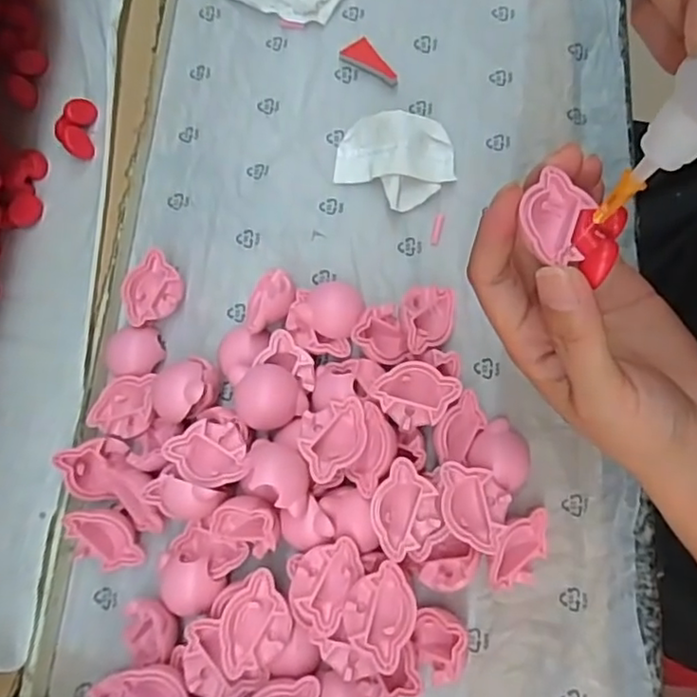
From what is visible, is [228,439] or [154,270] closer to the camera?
[228,439]

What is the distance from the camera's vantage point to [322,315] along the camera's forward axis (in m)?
0.294

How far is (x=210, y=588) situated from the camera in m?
0.288

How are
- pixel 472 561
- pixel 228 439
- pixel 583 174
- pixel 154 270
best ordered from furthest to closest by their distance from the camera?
pixel 154 270, pixel 228 439, pixel 472 561, pixel 583 174

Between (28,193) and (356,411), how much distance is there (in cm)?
20.6

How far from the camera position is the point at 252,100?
342mm

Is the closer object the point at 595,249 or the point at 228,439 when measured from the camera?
the point at 595,249

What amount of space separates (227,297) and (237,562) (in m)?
0.124

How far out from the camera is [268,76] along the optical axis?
34.1 centimetres

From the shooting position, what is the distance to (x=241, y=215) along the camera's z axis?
0.327 metres

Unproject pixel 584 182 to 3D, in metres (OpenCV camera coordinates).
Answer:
(0.083, -0.058, 0.209)

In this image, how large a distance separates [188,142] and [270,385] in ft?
0.488

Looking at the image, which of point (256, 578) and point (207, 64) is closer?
point (256, 578)

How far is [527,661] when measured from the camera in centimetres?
27.0

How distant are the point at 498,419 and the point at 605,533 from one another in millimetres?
67

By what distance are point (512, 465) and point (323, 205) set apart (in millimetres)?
157

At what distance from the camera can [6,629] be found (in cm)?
29.7

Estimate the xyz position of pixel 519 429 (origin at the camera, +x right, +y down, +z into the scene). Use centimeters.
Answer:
(7.8, 3.6, 28.5)

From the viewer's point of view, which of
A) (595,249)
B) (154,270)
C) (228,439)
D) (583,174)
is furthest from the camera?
(154,270)

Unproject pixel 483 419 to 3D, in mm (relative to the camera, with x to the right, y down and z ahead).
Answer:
(61, 31, 284)

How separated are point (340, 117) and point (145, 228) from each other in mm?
119

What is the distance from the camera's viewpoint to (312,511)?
271 millimetres

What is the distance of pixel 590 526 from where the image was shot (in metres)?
0.277
